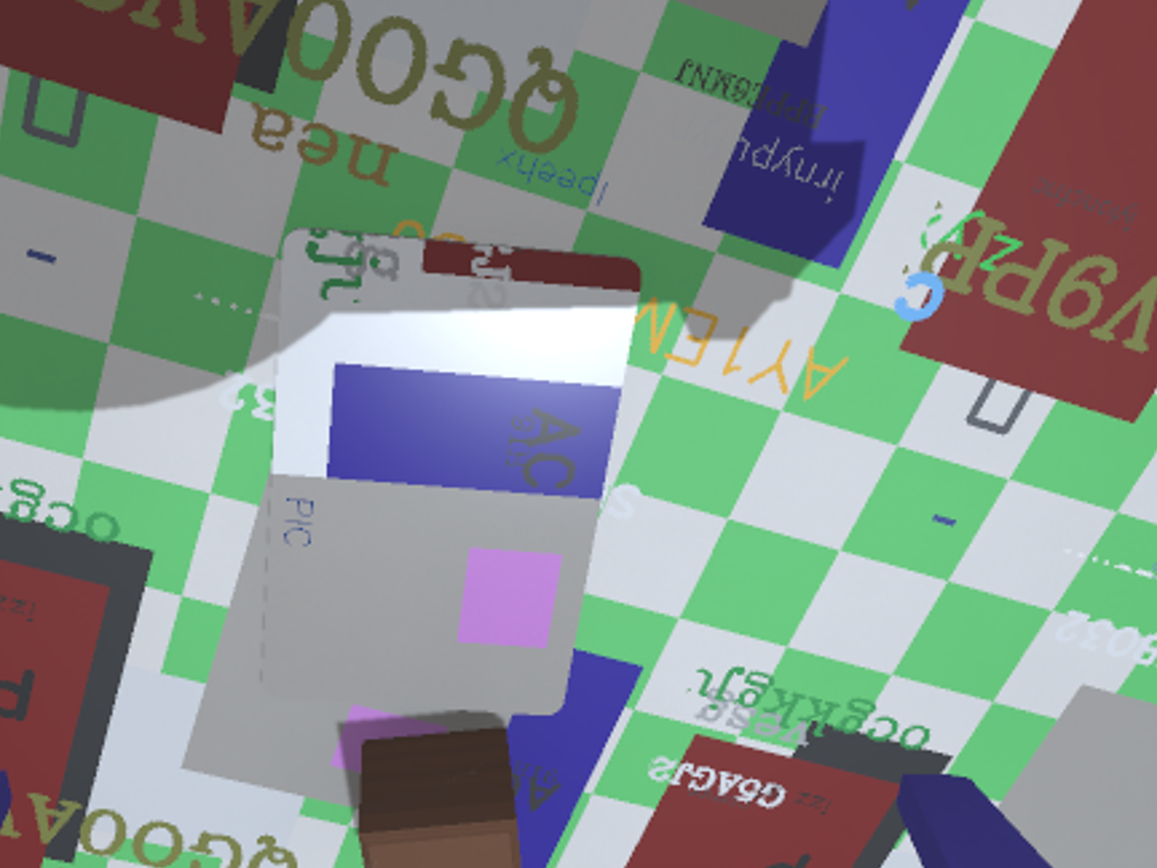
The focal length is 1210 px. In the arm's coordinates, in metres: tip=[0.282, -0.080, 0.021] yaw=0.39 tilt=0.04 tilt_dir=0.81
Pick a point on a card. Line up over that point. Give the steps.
Card: pixel (437, 467)
Going straight down, the gripper lands at: (435, 454)
Error right in the picture ≈ 0.000 m
Error up in the picture ≈ -0.002 m
Picture right, in the arm's axes = (cos(yaw), sin(yaw)) = (cos(0.39), sin(0.39)) = (0.925, 0.380)
Picture up, in the arm's axes = (-sin(yaw), cos(yaw)) = (-0.380, 0.925)
Move = error right * picture right + error up * picture up = 0.000 * (0.925, 0.380) + (-0.002) * (-0.380, 0.925) = (0.001, -0.002) m
Target = tip + move = (0.282, -0.080) + (0.001, -0.002) = (0.283, -0.082) m
Distance to move = sqrt(0.001^2 + (-0.002)^2) = 0.002 m
Lined up already (within 0.02 m)? 0.002 < 0.02, so yes
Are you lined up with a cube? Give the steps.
Cube: pixel (440, 834)
Going straight down, the gripper lands at: (435, 454)
Error right in the picture ≈ -0.001 m
Error up in the picture ≈ -0.057 m
Picture right, in the arm's axes = (cos(yaw), sin(yaw)) = (cos(0.39), sin(0.39)) = (0.925, 0.380)
Picture up, in the arm's axes = (-sin(yaw), cos(yaw)) = (-0.380, 0.925)
Move = error right * picture right + error up * picture up = -0.001 * (0.925, 0.380) + (-0.057) * (-0.380, 0.925) = (0.021, -0.053) m
Target = tip + move = (0.282, -0.080) + (0.021, -0.053) = (0.303, -0.133) m
Distance to move = sqrt(0.021^2 + (-0.053)^2) = 0.057 m
Lined up (within 0.02 m)? 0.057 >= 0.02, so no
